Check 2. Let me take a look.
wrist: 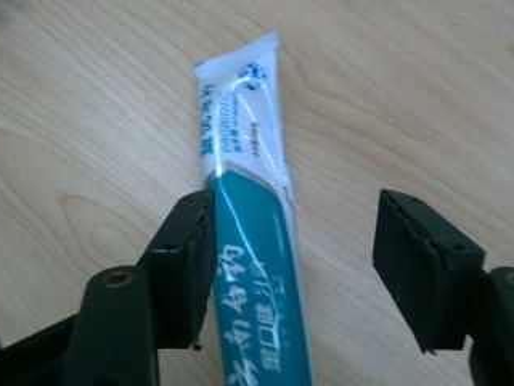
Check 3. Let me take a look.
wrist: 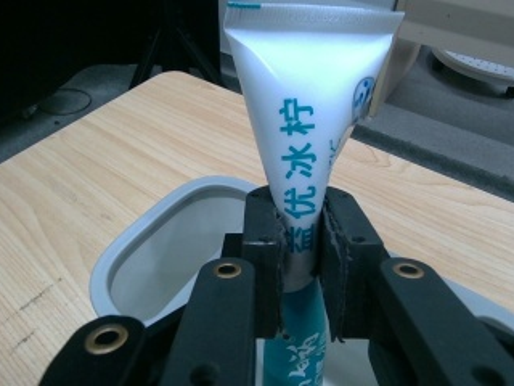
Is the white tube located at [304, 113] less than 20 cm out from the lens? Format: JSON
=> {"value": true}
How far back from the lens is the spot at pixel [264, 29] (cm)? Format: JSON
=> {"value_cm": 8.0}
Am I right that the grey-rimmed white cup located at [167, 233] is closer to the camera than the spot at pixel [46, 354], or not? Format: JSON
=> {"value": true}
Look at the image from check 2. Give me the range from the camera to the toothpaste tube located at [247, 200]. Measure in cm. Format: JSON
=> {"value_cm": 13.6}
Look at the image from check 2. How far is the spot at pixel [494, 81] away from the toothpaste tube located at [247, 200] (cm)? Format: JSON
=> {"value_cm": 16.1}
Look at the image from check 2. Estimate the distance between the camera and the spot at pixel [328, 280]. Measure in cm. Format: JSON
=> {"value_cm": 15.0}
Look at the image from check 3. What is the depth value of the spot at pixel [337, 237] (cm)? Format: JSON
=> {"value_cm": 8.1}
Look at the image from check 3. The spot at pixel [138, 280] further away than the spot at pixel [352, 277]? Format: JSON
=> {"value": true}
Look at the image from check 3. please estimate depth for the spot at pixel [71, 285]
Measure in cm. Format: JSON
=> {"value_cm": 24.4}
